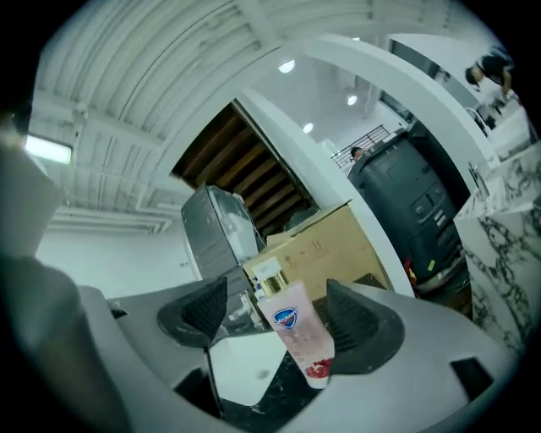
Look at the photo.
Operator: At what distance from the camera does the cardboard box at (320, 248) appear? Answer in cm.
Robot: 41.7 cm
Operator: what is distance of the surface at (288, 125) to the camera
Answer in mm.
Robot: 762 mm
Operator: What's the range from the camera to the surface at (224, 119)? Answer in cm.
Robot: 132.5 cm
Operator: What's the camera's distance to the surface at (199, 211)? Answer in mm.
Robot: 1066 mm
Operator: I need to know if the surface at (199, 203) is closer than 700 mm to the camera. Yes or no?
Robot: No
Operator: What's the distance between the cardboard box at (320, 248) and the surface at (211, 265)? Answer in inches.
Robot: 36.3 in
